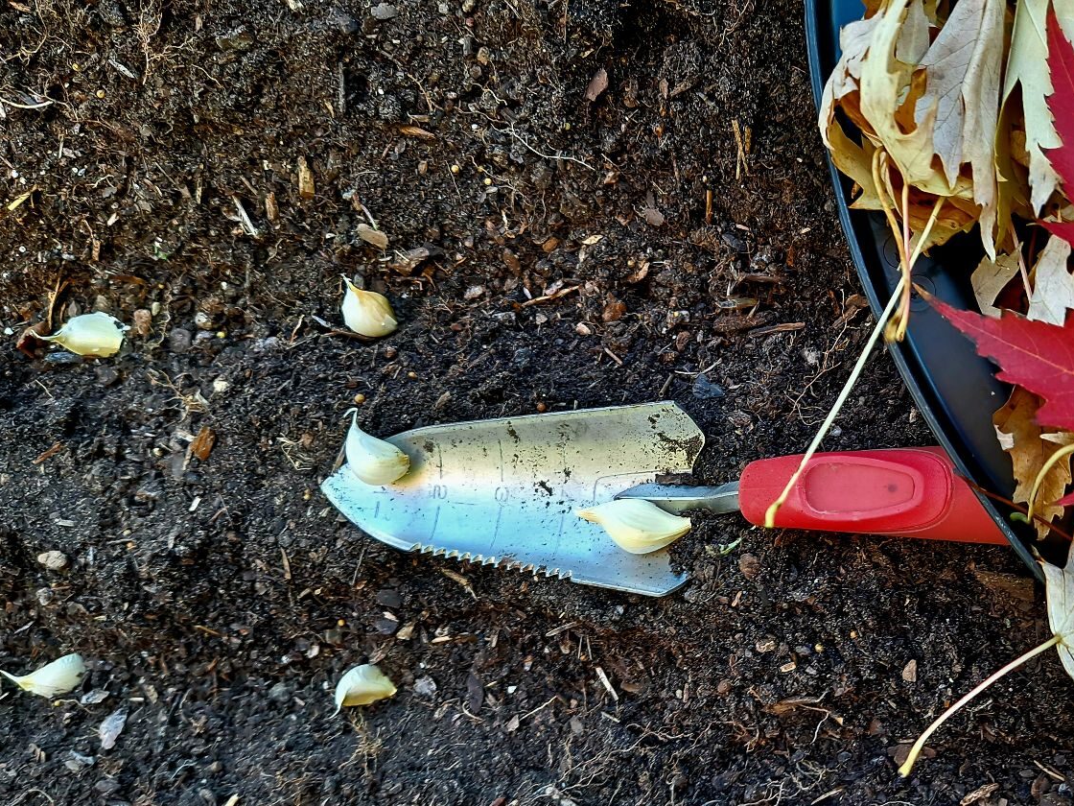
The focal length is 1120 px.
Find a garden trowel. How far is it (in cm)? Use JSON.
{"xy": [629, 458], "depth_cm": 46.4}
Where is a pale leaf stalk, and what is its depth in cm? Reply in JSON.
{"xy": [874, 333], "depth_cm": 35.6}
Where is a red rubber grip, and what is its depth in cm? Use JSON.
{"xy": [870, 496], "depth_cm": 40.3}
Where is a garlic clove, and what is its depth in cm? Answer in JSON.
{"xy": [637, 524], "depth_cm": 43.9}
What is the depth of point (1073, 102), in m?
0.318
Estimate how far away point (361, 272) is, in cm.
49.3
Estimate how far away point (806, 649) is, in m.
0.450
